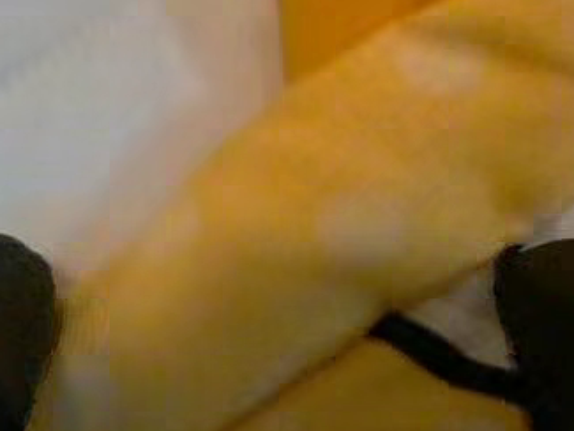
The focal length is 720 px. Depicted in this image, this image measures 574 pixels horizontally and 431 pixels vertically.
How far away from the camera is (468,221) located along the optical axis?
95 mm

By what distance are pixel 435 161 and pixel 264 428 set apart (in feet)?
0.140

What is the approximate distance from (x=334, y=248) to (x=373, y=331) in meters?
0.017

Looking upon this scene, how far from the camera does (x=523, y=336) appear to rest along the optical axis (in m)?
0.095

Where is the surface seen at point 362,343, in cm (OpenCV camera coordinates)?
(1.0, 1.8, 10.2)

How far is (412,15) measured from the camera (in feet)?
0.311

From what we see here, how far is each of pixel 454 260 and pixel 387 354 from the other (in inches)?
0.64

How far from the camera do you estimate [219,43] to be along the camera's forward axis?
113 mm

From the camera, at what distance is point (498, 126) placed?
93 millimetres

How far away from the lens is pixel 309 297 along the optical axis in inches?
3.73

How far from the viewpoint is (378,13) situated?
98 millimetres

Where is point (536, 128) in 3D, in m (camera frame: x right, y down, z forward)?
(0.031, -0.011, 0.094)

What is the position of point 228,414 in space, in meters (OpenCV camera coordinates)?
(-0.008, 0.027, 0.096)

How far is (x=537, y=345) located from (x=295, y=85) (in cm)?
4.6

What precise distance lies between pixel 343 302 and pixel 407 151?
0.071 feet

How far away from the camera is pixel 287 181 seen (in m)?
0.093

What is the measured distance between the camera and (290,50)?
10.5 cm

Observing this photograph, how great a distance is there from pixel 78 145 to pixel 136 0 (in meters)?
0.025
